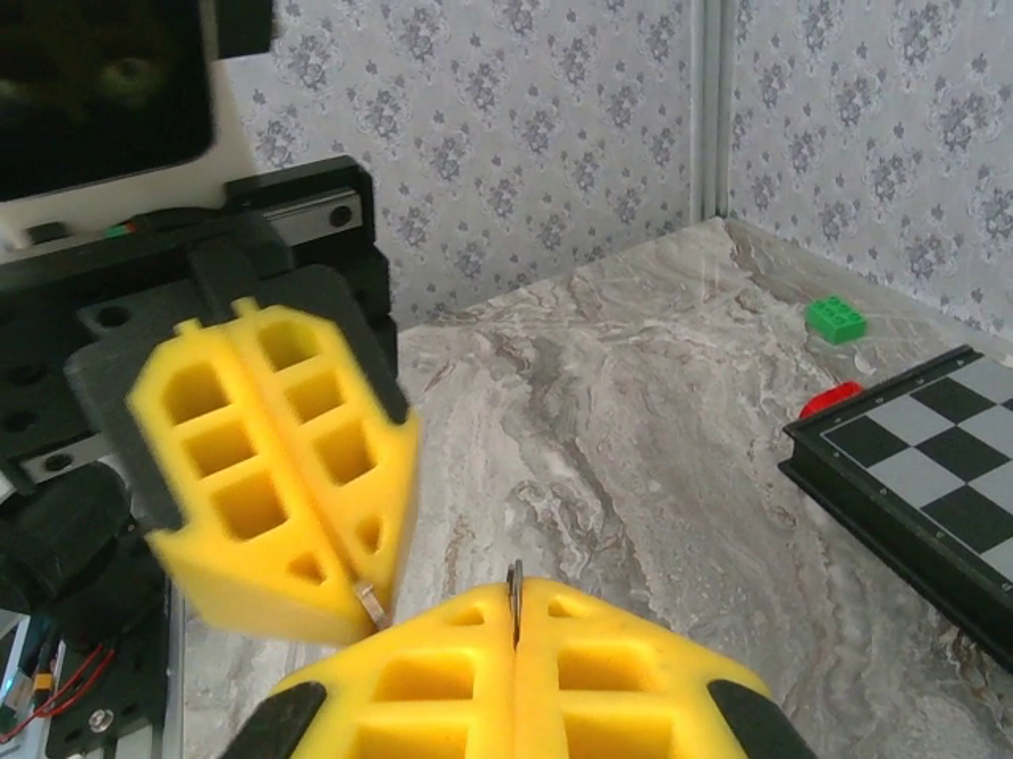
Where, right or left, would the chessboard seen at [909, 459] be in a left-right mirrored copy of the picture?
Answer: left
Which border of the frame, right or left, lies furthest from the chessboard seen at [909, 459]?
Answer: left
